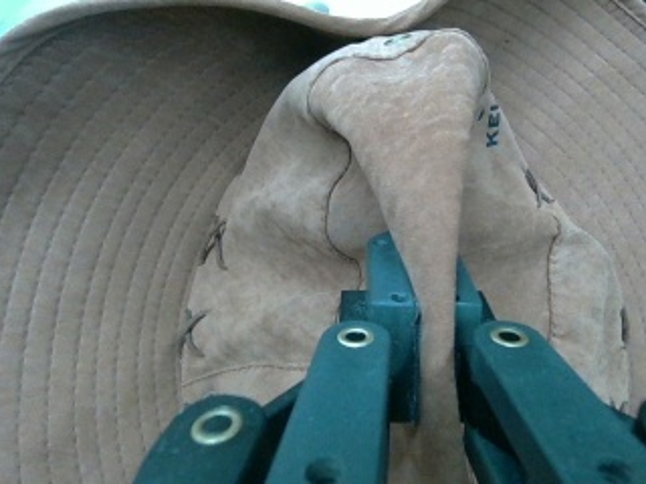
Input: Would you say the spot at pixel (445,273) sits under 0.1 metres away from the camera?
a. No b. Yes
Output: b
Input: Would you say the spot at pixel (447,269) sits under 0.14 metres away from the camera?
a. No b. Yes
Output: b
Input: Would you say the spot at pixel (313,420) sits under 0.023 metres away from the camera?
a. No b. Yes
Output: a
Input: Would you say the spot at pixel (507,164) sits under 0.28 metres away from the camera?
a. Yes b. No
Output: a
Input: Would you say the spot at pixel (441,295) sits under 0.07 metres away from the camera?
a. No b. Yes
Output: a
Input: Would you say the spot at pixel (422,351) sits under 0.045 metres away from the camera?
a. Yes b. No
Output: b
